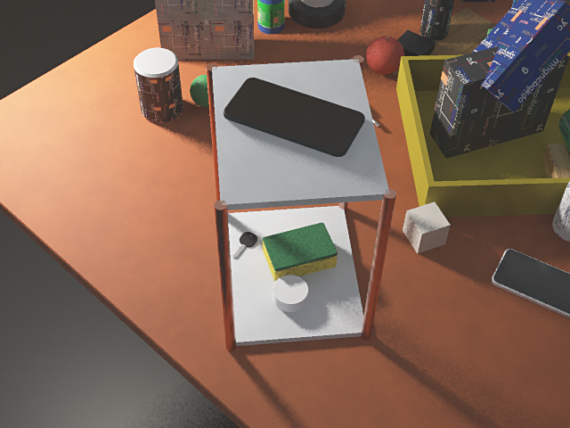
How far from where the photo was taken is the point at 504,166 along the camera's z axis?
138.1 centimetres

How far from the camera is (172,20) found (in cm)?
147.7

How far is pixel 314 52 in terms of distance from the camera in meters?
1.564

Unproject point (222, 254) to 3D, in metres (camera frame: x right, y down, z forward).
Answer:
(-0.074, 0.048, 0.984)

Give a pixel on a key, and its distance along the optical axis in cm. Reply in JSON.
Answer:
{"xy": [246, 242], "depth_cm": 126.2}

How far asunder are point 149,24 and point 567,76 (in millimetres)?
786

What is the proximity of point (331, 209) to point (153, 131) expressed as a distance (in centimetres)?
34.7

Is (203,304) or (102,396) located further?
(102,396)

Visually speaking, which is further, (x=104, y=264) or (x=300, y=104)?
(x=104, y=264)

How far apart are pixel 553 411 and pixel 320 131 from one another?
0.492 m

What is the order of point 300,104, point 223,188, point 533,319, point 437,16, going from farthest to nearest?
1. point 437,16
2. point 533,319
3. point 300,104
4. point 223,188

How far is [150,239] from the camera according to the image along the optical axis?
4.196 ft

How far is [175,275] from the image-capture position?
123.6 centimetres

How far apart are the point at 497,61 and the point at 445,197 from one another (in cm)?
22.4

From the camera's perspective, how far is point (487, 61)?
1296mm

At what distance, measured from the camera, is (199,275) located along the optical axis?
48.74 inches

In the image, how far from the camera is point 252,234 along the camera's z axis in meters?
1.272

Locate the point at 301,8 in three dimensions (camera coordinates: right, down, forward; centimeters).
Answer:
(3.1, -39.2, 159.1)
